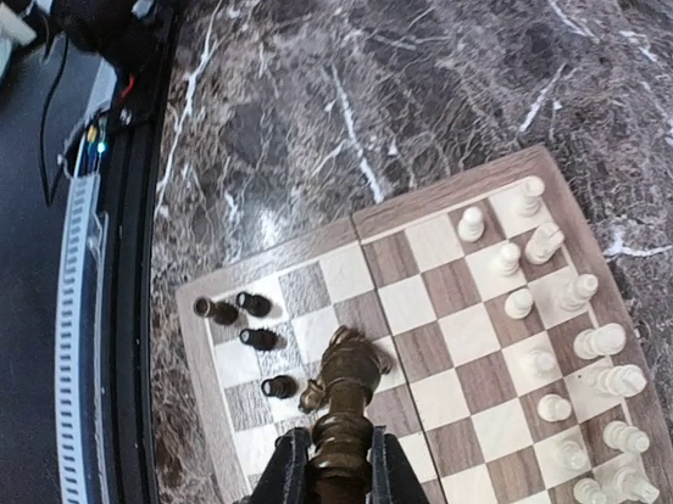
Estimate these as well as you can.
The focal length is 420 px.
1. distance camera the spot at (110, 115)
Around 40.8 cm.
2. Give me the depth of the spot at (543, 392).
About 21.5 cm from the camera.
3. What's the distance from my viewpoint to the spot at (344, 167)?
It's about 31.8 cm away.
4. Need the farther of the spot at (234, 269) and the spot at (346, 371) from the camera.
The spot at (234, 269) is farther.
